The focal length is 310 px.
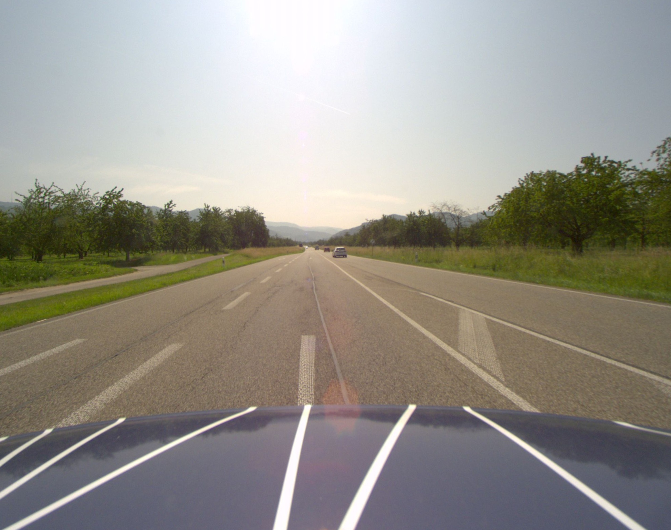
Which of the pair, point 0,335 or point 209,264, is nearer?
point 0,335

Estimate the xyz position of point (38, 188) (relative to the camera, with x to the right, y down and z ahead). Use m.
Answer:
(-29.95, -7.65, 28.16)

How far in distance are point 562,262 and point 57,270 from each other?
28.0 metres

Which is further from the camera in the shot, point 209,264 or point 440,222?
point 440,222

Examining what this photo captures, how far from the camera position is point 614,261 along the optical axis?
12.9 m

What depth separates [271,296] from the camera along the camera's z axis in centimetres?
1059

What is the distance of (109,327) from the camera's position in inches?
254

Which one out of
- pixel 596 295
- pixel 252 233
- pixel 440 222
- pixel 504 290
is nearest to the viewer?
pixel 596 295

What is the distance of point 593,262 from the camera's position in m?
13.2

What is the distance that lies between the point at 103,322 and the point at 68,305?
4.09 metres

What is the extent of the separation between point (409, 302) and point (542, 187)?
19237mm

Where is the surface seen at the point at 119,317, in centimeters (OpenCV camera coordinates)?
(-557, 133, 753)

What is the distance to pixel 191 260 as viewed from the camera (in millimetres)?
36991

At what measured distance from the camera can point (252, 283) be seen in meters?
14.5

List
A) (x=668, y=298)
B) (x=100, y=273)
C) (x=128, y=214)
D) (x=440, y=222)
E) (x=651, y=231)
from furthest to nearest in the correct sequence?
(x=440, y=222), (x=128, y=214), (x=651, y=231), (x=100, y=273), (x=668, y=298)

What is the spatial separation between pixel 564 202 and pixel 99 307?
2952cm

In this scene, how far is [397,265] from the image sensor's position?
24437 millimetres

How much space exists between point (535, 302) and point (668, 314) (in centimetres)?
235

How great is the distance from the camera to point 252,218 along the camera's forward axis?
71.0 metres

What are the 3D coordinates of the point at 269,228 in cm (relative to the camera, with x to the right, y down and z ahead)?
(-1709, -928, 7607)

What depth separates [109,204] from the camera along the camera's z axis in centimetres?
3028

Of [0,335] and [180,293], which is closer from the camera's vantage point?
[0,335]

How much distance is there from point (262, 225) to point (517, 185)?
182ft
